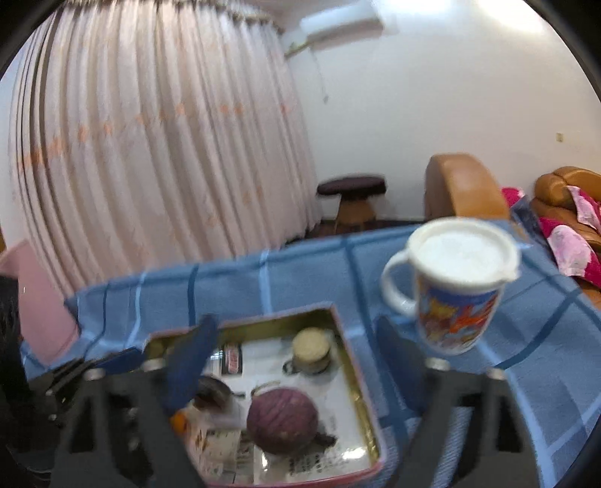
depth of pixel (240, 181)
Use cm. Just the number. 159.6
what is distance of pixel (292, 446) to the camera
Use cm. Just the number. 10.2
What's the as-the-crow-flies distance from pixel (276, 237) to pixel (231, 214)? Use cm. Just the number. 60.4
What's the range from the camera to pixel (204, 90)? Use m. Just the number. 1.168
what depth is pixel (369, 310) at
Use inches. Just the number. 9.2
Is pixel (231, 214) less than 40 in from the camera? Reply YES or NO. NO
